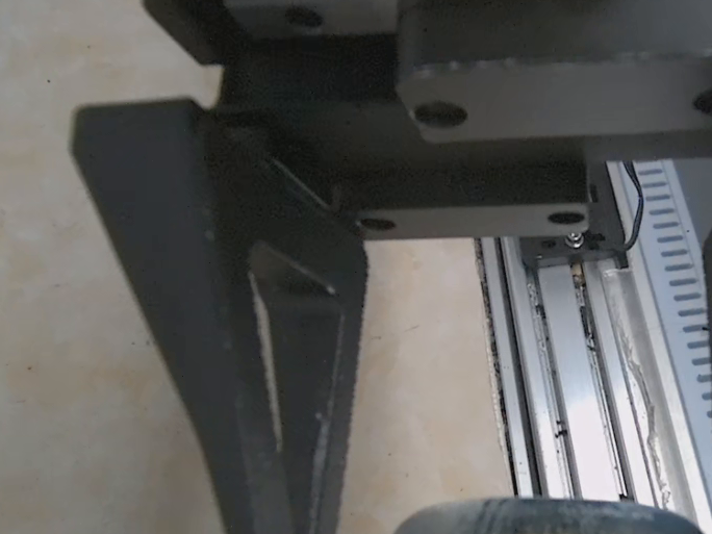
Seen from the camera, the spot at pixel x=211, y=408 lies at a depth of 11 cm.
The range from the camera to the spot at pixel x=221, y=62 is 13 cm.
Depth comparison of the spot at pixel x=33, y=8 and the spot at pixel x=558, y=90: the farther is the spot at pixel x=33, y=8.
